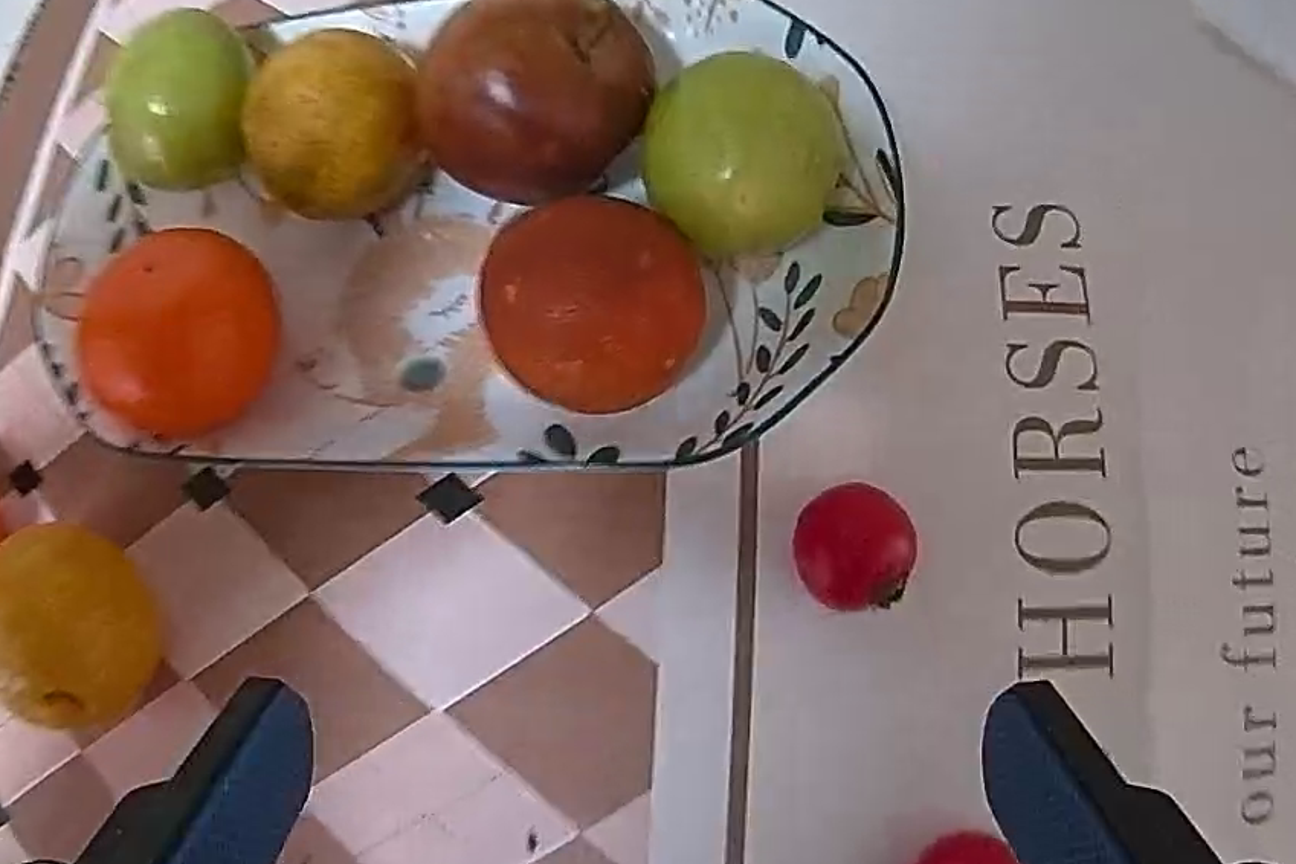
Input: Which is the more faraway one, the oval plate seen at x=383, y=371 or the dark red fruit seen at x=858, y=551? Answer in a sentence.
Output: Comparing the oval plate seen at x=383, y=371 with the dark red fruit seen at x=858, y=551, the object at greater depth is the oval plate.
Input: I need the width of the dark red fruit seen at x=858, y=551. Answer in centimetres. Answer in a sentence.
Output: The dark red fruit seen at x=858, y=551 is approximately 3.1 cm in width.
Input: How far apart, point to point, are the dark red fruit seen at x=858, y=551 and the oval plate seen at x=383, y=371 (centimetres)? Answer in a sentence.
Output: The direct distance between the dark red fruit seen at x=858, y=551 and the oval plate seen at x=383, y=371 works out to 14.4 cm.
